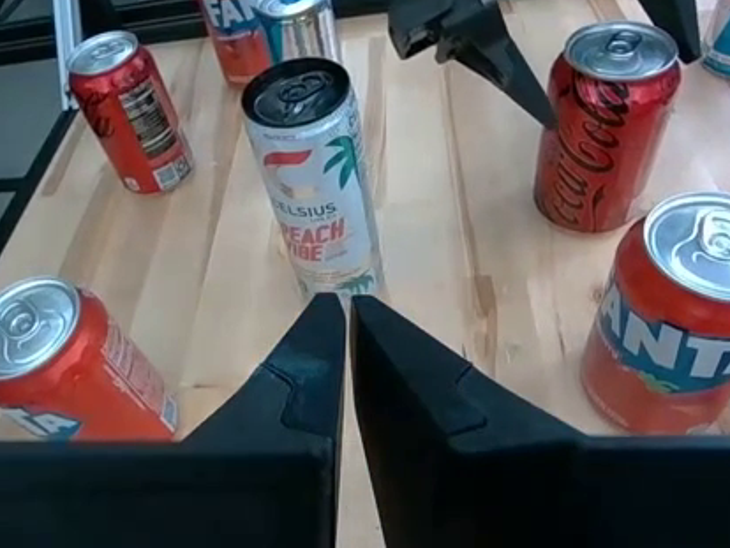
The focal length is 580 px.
> Left of the end effector or right of it, where's the silver canned beverage seen at (298, 99)?
Left
> The red can seen at (616, 69) relative to the end effector axis, up/down, as seen from the wrist camera?
Up by 1.1 inches
> in gripper-cam coordinates, is the silver canned beverage seen at (298, 99) an up move or a down move?
Up
> Sideways, where's the red can seen at (616, 69) compared to the fingertips?
Right by 5.9 inches
> Compute the depth of the silver canned beverage seen at (298, 99) in camera coordinates.
Around 10.9 inches
